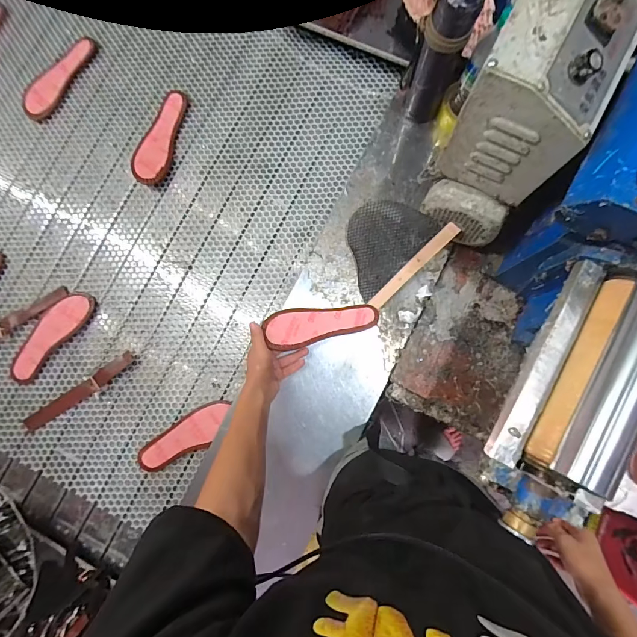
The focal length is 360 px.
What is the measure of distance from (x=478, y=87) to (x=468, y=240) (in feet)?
0.96

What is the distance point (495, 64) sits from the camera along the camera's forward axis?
37.1cm

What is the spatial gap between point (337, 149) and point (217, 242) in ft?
1.10

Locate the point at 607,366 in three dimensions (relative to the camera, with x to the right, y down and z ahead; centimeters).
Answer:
(30.1, 5.0, 37.6)

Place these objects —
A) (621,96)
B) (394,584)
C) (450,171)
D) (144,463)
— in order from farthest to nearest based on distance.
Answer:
1. (144,463)
2. (450,171)
3. (621,96)
4. (394,584)

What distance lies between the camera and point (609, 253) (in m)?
0.43

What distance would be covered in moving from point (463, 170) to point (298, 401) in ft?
1.59

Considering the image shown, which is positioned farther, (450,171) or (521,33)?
(450,171)

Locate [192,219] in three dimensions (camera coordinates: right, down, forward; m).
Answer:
(-0.273, -0.216, 0.787)

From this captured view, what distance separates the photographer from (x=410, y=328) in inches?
27.69

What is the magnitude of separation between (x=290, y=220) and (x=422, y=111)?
0.36 meters

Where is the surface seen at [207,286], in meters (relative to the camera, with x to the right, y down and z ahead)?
(-0.239, -0.069, 0.776)

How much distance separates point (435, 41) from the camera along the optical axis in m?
0.58

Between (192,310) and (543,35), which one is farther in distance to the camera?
(192,310)

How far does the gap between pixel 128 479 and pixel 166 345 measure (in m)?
0.28

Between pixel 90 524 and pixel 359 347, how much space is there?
63.9 centimetres

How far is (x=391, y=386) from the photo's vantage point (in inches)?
27.10

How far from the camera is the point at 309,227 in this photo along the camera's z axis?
77.7cm

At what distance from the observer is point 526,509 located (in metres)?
0.40

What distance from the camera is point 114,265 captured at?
77.8cm

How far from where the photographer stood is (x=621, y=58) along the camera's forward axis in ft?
1.32

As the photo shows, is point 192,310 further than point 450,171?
Yes

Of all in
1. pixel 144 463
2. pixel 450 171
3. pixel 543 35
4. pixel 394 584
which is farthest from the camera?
pixel 144 463
